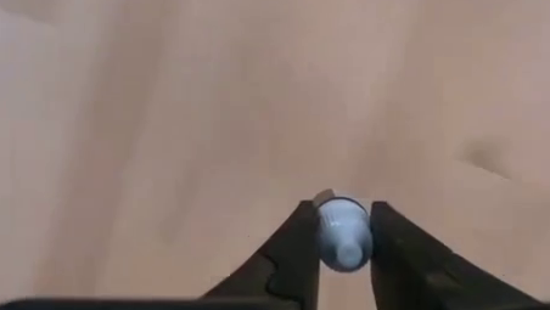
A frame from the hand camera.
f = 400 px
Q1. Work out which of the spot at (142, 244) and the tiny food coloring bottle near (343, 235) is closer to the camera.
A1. The tiny food coloring bottle near (343, 235), by the look of it.

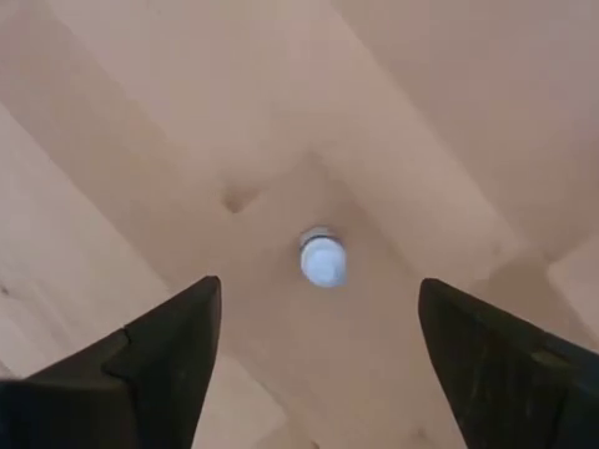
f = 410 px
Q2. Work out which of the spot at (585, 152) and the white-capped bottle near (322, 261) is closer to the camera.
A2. The white-capped bottle near (322, 261), by the look of it.

